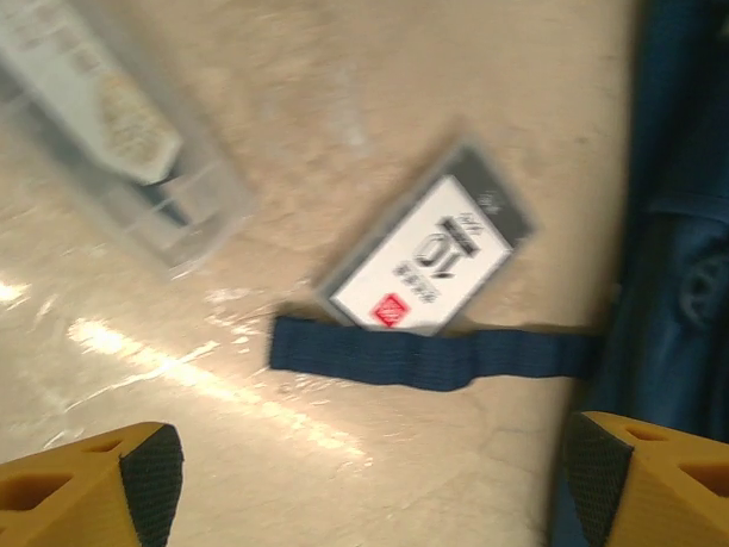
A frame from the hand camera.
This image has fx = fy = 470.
Prompt: In this picture, how far from the camera is the spot at pixel x=720, y=415? Answer in mm. Format: JSON
Response: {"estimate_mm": 191}

Prompt: In this picture, how far from the camera is the spot at pixel x=456, y=517? Answer in mm. Format: JSON
Response: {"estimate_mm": 244}

Prompt: In this picture, how far from the camera is the spot at pixel x=33, y=482? Answer in mm. Format: JSON
Response: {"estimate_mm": 72}

